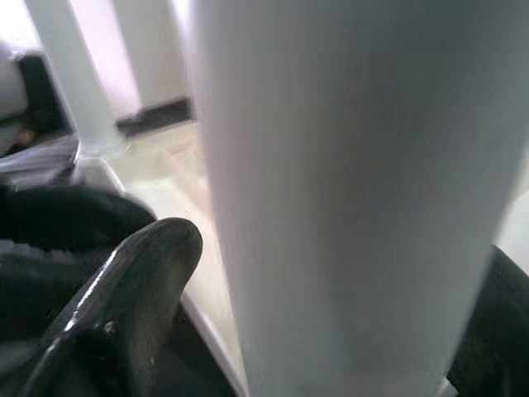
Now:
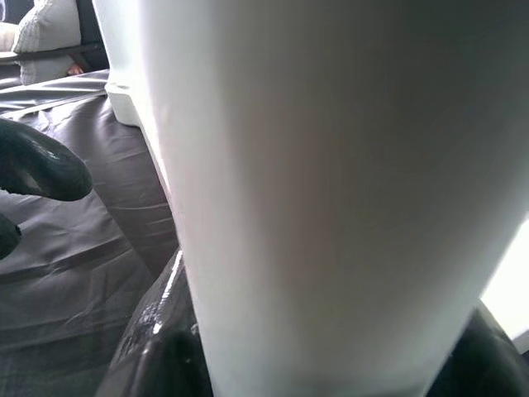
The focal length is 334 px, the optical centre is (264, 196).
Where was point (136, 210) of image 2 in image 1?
hidden
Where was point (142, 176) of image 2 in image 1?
hidden
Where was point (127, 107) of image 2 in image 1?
[103, 176]
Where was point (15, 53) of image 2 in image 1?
out of view
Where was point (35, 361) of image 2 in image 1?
out of view
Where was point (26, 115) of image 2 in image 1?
out of view
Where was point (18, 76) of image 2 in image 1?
out of view
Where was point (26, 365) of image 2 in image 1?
out of view
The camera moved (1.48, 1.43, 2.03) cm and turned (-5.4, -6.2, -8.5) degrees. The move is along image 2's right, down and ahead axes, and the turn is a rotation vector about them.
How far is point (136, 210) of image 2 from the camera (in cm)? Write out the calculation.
In image 1: hidden, so can't triangulate
Depth by eye: about 21.5 cm
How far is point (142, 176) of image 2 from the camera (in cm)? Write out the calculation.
In image 1: hidden, so can't triangulate
Depth by eye: about 25.0 cm
